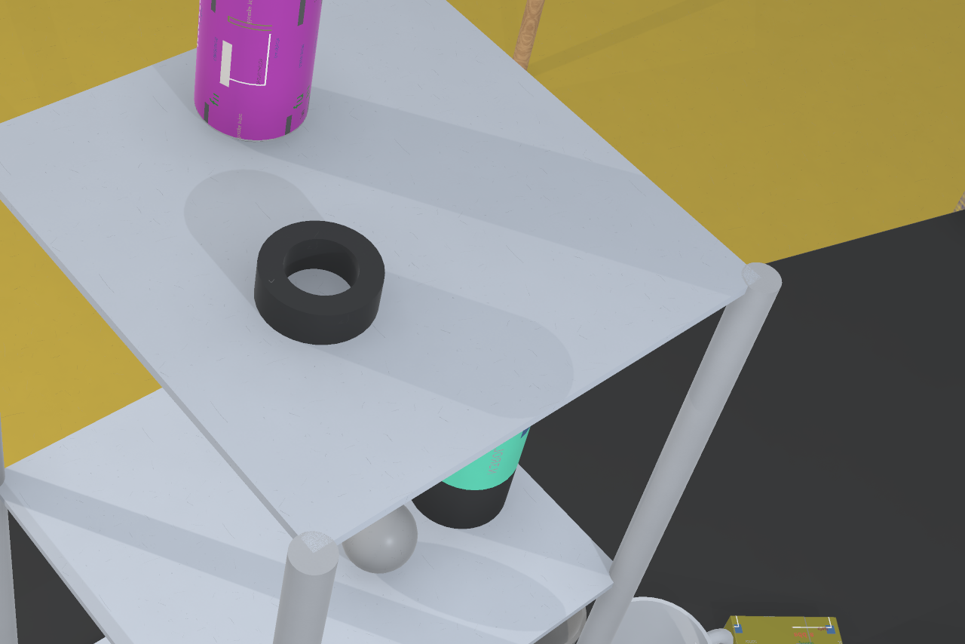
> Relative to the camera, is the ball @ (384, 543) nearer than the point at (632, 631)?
yes
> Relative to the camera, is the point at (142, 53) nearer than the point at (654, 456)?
no
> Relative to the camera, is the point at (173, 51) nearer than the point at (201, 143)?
no
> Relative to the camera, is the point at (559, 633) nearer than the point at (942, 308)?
yes
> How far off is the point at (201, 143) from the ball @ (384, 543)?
roughly 0.26 metres
